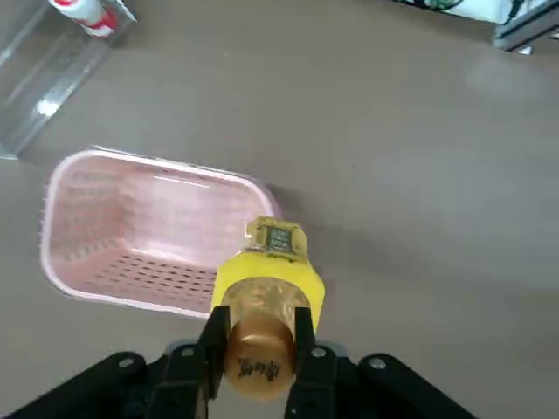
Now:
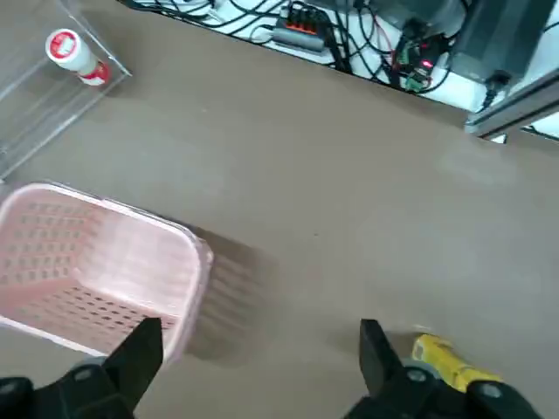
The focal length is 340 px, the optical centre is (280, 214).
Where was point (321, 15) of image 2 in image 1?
out of view
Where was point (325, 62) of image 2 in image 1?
out of view
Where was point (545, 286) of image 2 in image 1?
out of view
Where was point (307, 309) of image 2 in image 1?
[355, 242]
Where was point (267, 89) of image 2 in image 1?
[288, 22]
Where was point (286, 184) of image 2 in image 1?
[320, 123]
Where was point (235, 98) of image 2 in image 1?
[255, 35]
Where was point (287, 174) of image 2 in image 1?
[320, 111]
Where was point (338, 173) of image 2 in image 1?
[371, 104]
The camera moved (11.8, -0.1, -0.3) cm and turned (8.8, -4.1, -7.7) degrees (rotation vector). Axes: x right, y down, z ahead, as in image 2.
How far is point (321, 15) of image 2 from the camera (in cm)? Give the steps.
Same point in image 1: out of view, so can't triangulate
Estimated depth: about 60.5 cm
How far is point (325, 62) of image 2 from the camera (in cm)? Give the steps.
Same point in image 1: out of view, so can't triangulate
Estimated depth: about 62.0 cm
